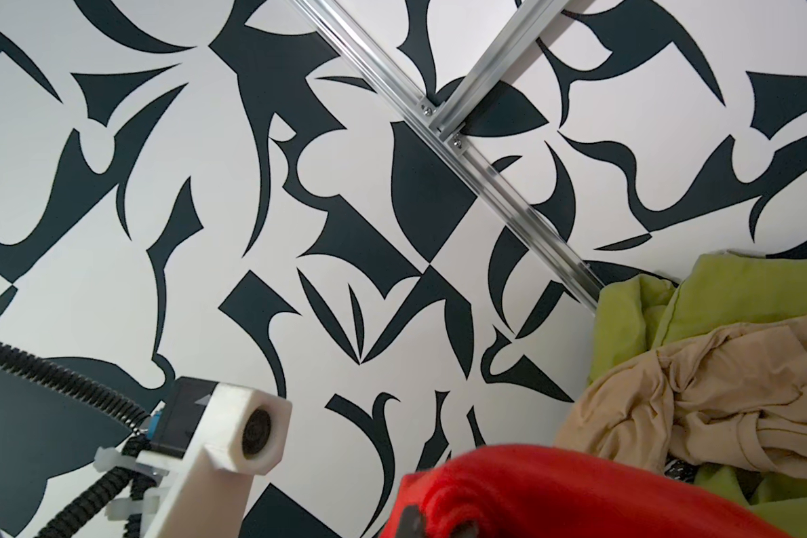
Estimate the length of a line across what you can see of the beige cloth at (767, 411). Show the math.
True size ≈ 12.7 cm
Edge pixels: (746, 323), (782, 472)
Size in the image = sqrt((782 - 746)^2 + (472 - 323)^2) = 153 px
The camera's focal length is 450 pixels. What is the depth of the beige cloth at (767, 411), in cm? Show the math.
Depth = focal length * true size / size in the image = 450 * 12.7 / 153 = 37.4 cm
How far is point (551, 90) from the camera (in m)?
0.51
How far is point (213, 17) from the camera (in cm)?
58.9
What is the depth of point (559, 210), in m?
0.66
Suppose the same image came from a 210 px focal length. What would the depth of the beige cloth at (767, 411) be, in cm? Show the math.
Depth = focal length * true size / size in the image = 210 * 12.7 / 153 = 17.4 cm
